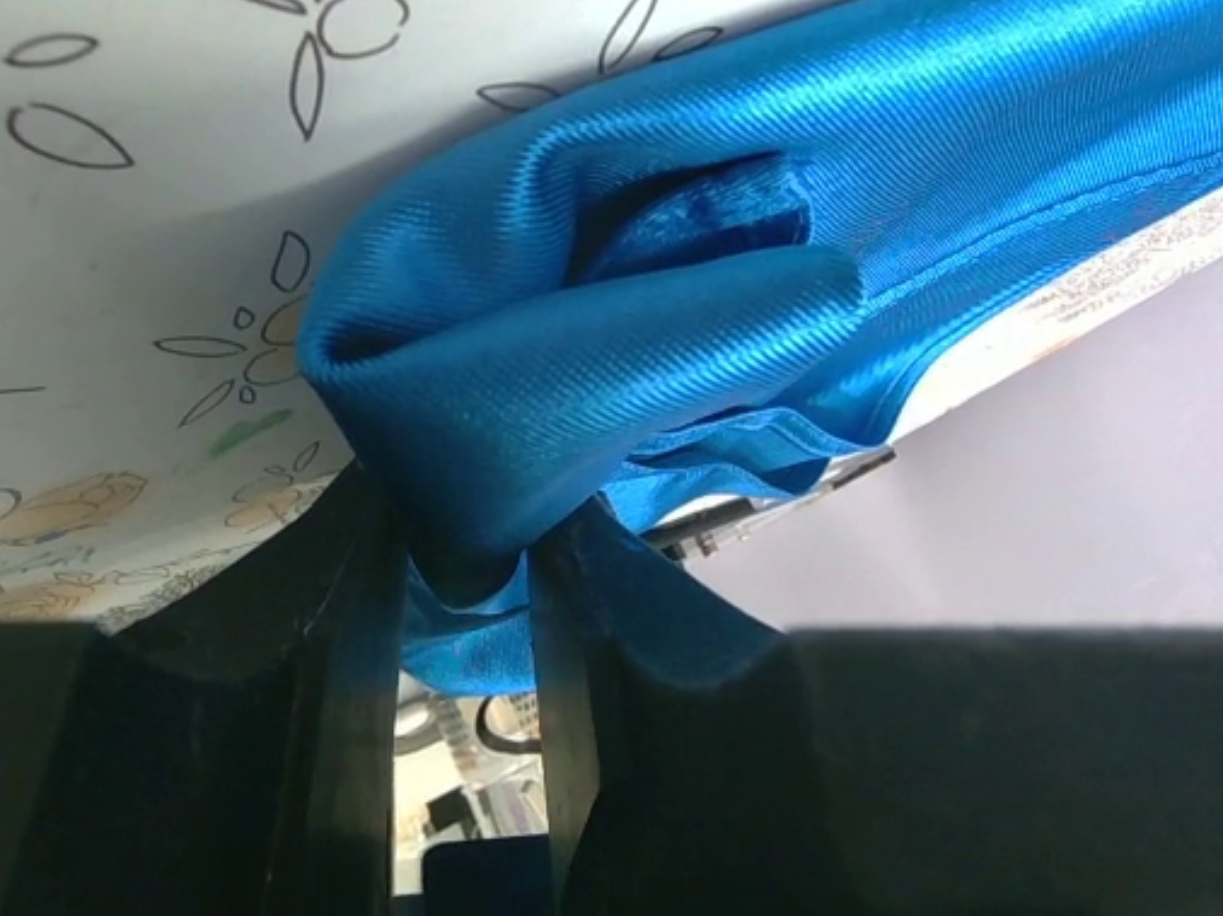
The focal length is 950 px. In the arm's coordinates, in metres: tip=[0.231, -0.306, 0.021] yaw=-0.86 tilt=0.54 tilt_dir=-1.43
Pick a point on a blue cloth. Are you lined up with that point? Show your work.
Blue cloth: pixel (680, 286)
Spot straight below the gripper: (444, 422)
Gap right in the image ≈ 0.018 m
Gap up in the image ≈ 0.065 m
Image right, in the arm's axes = (cos(yaw), sin(yaw)) = (cos(-0.86), sin(-0.86)) = (0.652, -0.758)
Image up, in the arm's axes = (-sin(yaw), cos(yaw)) = (0.758, 0.652)
Move = gap right × image right + gap up × image up = 0.018 × (0.652, -0.758) + 0.065 × (0.758, 0.652) = (0.061, 0.029) m
Goal = tip + move = (0.231, -0.306) + (0.061, 0.029) = (0.292, -0.277) m
Length of the move = √(0.061² + 0.029²) = 0.068 m
Lined up (within 0.02 m)? 0.068 ≥ 0.02, so no
